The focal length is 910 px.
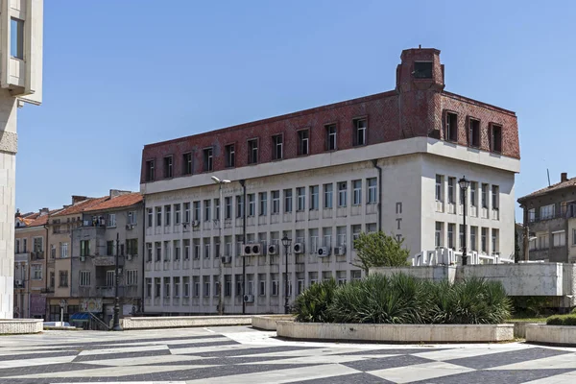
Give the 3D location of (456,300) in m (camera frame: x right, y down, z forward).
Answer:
(4.96, 3.18, 26.73)

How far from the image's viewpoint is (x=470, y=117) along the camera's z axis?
58.8m

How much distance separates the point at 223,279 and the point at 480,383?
5424 cm

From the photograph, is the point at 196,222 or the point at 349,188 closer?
the point at 349,188

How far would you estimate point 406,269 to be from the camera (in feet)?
126

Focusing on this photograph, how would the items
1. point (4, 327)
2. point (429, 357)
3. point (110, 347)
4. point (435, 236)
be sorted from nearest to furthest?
point (429, 357) < point (110, 347) < point (4, 327) < point (435, 236)

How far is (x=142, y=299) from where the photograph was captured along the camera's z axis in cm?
7712

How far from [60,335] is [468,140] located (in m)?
33.3

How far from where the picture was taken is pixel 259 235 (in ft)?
221

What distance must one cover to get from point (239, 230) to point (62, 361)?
48232 millimetres

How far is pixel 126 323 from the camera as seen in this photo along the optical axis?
37.5 m

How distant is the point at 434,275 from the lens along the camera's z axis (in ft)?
124

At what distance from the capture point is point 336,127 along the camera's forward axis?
60.8 meters

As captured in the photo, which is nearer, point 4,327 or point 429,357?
point 429,357

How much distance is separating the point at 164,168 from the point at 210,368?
57.8 m

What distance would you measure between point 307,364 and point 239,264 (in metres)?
49.3

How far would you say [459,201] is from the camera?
58.7m

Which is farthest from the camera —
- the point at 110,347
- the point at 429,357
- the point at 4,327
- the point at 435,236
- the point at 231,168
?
the point at 231,168

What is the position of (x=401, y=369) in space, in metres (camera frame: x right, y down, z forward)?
(2.31, 3.59, 18.41)

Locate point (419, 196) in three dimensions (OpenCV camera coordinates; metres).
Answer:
(8.02, 0.26, 55.53)

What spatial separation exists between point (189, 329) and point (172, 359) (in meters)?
17.1

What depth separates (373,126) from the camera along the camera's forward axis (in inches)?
2281

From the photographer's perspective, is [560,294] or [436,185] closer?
[560,294]
